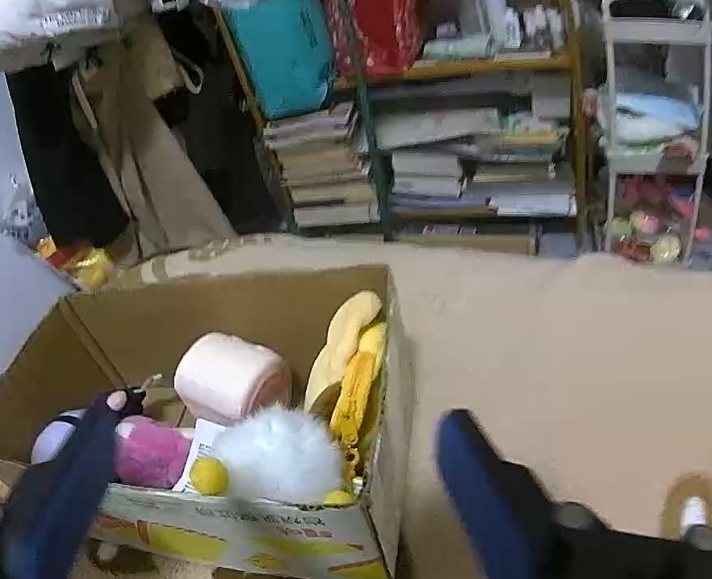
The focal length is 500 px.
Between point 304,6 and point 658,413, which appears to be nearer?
point 658,413

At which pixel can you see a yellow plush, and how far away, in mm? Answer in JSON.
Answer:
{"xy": [358, 367], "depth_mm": 241}

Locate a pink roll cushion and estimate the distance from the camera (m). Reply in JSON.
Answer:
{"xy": [232, 378], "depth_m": 0.269}

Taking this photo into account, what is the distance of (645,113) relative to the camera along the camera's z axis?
0.71m

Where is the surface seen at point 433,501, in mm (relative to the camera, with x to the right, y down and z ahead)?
(49, 123, 274)

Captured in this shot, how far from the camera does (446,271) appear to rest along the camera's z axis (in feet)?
1.41

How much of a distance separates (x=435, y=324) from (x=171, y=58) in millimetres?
901

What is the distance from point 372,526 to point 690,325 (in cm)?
29.7

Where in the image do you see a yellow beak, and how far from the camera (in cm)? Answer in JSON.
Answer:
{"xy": [210, 477], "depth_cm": 17.4}

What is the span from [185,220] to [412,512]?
99.7 centimetres

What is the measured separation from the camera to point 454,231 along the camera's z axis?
110.0cm

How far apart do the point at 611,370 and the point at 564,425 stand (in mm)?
58

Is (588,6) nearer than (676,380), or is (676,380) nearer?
(676,380)

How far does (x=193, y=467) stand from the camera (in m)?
0.18

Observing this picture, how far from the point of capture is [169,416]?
0.35 metres

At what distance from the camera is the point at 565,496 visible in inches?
10.01

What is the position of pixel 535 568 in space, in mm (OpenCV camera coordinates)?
(31, 45, 70)

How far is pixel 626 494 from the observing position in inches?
9.58

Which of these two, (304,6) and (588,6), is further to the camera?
(304,6)

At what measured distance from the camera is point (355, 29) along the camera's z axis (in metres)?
0.82

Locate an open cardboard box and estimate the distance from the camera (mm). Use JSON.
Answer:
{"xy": [248, 543], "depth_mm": 210}
